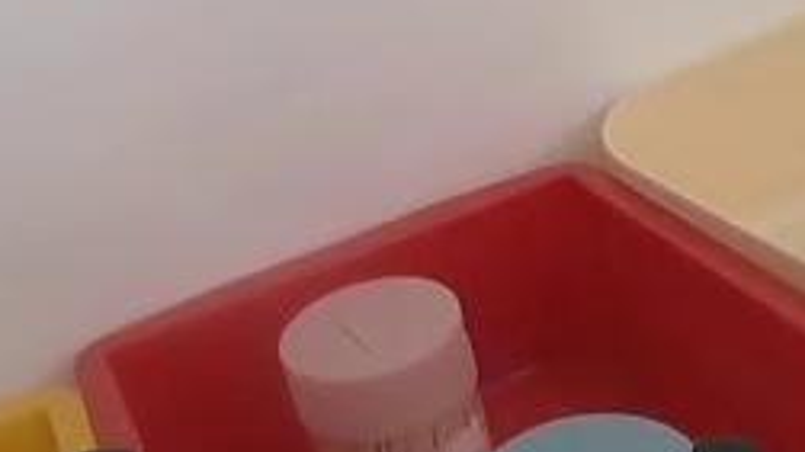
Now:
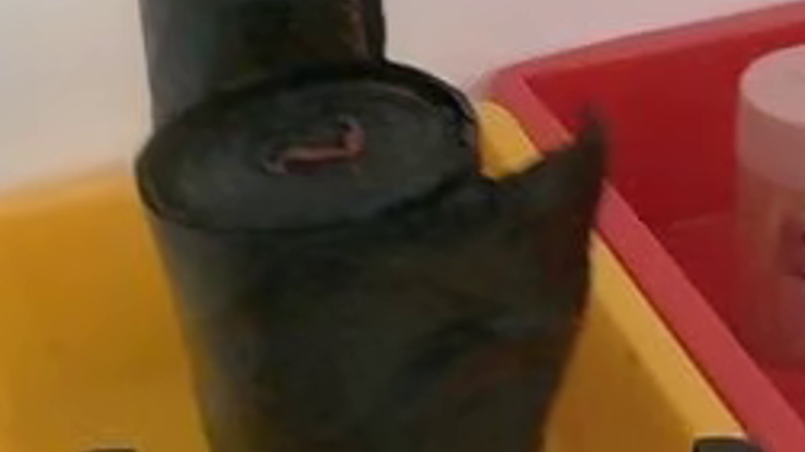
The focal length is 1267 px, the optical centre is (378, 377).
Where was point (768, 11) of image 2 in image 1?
[362, 236]
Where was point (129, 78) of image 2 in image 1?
out of view
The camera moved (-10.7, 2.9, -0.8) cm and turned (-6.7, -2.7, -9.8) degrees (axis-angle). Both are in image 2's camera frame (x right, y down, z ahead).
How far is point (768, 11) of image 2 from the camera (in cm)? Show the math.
Same point in image 1: (362, 236)
Lens distortion: small
Corrected for the turn = (362, 236) rotated by (6.7, 2.7, 9.8) degrees = (459, 88)
Shift in x = 459 - 768 = -309 px
Pixels from centre = 459 - 378 = 81 px
Depth = (focal length * move right - pixels from centre * move ahead) / shift = (1267 * (-10.7) - 81 * (-0.8)) / (-309) = (-13556.9 - (-64.8)) / (-309) = -13492.1 / (-309) = 43.7 cm
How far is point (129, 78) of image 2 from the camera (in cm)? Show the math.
Same point in image 1: out of view, so can't triangulate
Depth by eye: about 36.2 cm
